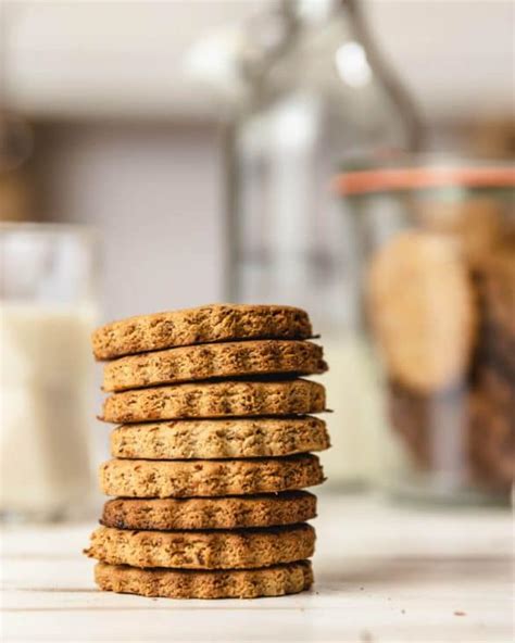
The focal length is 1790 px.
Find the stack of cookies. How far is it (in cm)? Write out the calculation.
Pixel: (210, 453)
Endpoints: (197, 596), (223, 305)
Apparent size = √((223 − 197)² + (596 − 305)²) = 292 px
Real size ≈ 7.9 cm
Distance = focal length × real size ÷ apparent size = 1790 × 7.9 ÷ 292 = 48.4 cm
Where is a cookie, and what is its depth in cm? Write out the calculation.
Pixel: (202, 547)
Endpoints: (85, 550), (313, 545)
Apparent size = √((313 − 85)² + (550 − 545)²) = 228 px
Real size ≈ 6.2 cm
Distance = focal length × real size ÷ apparent size = 1790 × 6.2 ÷ 228 = 48.7 cm
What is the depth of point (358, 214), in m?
0.717
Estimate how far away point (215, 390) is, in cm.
48.2
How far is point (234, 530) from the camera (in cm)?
48.5
